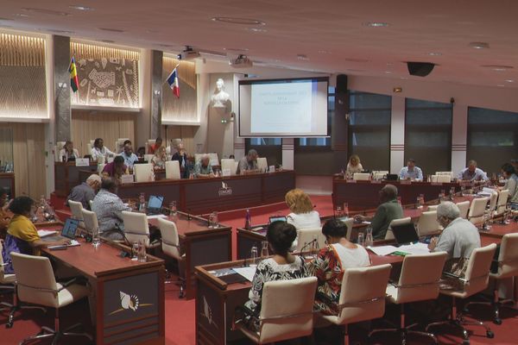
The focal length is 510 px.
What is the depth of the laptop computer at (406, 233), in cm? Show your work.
Endpoints: (393, 235), (416, 231)
Real size ≈ 22.3 cm
Size in the image = √((416 - 393)² + (235 - 231)²) = 23 px
Depth = focal length × real size / size in the image = 510 × 22.3 / 23 = 494.5 cm
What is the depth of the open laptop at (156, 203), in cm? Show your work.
Endpoints: (155, 195), (155, 214)
Real size ≈ 25.4 cm
Size in the image = 214 - 195 = 19 px
Depth = focal length × real size / size in the image = 510 × 25.4 / 19 = 681.8 cm
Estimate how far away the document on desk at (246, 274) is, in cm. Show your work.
Endpoints: (232, 268), (256, 268)
Real size ≈ 17.4 cm
Size in the image = 256 - 232 = 24 px
Depth = focal length × real size / size in the image = 510 × 17.4 / 24 = 369.8 cm
